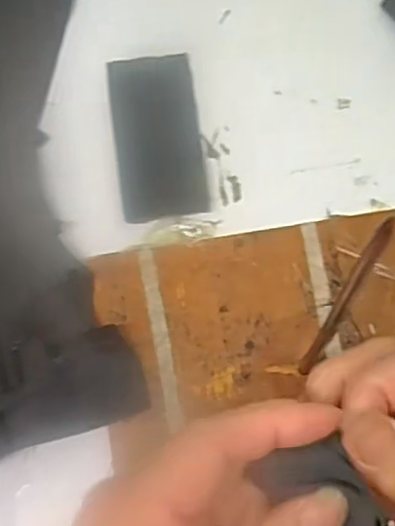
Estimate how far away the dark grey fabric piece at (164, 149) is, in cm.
42.6
